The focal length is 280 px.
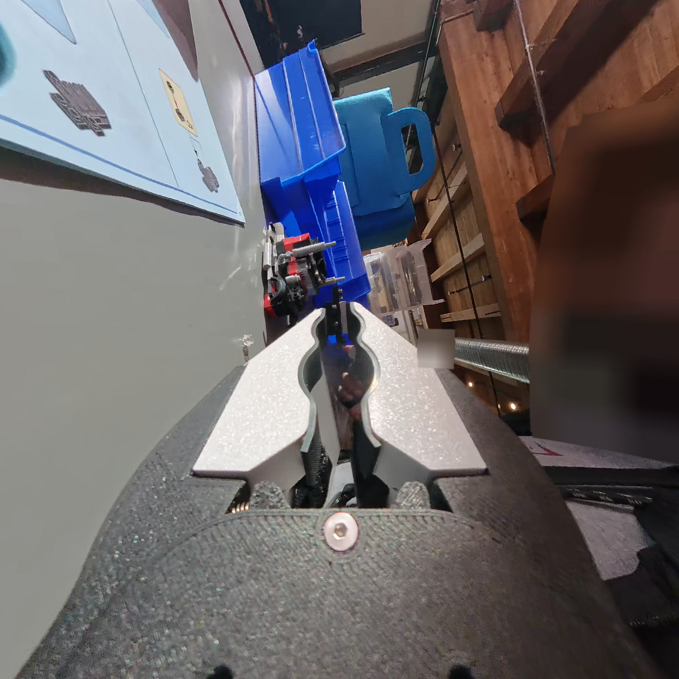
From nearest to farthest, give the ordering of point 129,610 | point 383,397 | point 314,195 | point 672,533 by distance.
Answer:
point 129,610, point 383,397, point 672,533, point 314,195

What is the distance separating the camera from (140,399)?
9.5cm

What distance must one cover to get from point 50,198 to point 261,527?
104 mm

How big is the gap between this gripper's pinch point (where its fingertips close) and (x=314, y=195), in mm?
514

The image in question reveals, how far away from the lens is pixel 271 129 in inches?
14.35

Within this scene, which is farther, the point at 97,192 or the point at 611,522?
the point at 611,522

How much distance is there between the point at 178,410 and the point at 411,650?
0.104 meters

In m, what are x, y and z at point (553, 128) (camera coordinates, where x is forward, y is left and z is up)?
(3.144, -2.359, 2.332)

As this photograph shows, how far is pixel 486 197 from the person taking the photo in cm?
371.2

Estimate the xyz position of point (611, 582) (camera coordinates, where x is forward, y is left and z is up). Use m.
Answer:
(0.192, -0.183, -0.164)

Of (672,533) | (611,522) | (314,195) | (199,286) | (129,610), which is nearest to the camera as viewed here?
(129,610)

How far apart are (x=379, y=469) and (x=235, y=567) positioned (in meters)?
0.038

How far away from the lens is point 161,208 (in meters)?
0.131

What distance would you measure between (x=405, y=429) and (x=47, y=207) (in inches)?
4.54

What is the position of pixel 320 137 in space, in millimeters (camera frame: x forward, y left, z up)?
(321, 22, 227)

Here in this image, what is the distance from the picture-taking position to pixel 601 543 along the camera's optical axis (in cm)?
21.2

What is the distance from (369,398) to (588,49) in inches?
167.14

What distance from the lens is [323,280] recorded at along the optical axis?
10.84 inches

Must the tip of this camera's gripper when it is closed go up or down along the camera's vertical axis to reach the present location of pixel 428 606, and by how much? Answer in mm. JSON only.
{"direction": "down", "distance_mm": 56}

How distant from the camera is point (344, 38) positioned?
3705 mm

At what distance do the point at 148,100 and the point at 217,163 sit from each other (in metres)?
0.071

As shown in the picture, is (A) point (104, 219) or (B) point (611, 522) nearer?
(A) point (104, 219)

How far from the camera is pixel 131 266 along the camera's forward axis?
0.105 meters

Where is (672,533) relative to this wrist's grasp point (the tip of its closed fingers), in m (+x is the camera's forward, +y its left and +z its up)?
(0.047, -0.233, -0.152)

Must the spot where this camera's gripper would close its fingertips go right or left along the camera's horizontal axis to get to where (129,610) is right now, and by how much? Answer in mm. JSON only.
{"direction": "left", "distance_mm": 31}

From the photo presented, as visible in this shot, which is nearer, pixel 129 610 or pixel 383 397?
pixel 129 610

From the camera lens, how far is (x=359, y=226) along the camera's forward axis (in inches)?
28.02
